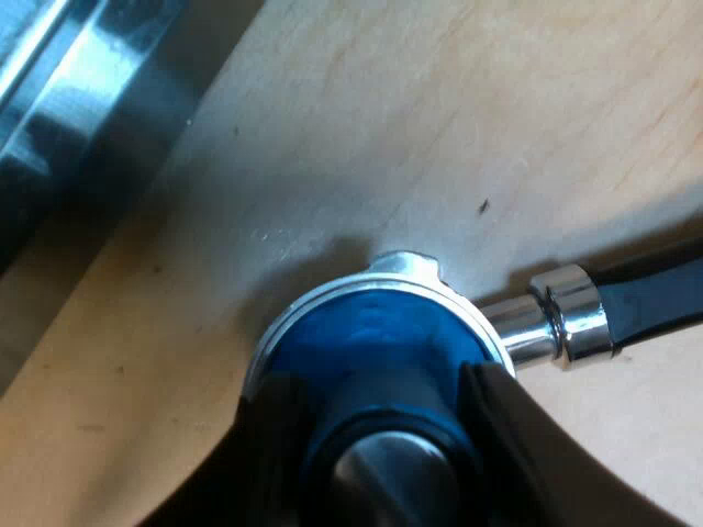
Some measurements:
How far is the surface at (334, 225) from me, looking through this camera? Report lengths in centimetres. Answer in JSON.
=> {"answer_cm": 15.5}
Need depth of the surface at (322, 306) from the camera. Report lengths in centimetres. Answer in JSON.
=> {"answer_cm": 11.7}
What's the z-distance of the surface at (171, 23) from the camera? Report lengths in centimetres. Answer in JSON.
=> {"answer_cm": 13.2}
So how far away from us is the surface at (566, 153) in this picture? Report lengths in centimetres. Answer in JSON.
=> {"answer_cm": 16.1}
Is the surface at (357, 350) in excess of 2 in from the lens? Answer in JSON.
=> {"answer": true}
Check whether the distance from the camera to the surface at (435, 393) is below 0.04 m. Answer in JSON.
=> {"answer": false}
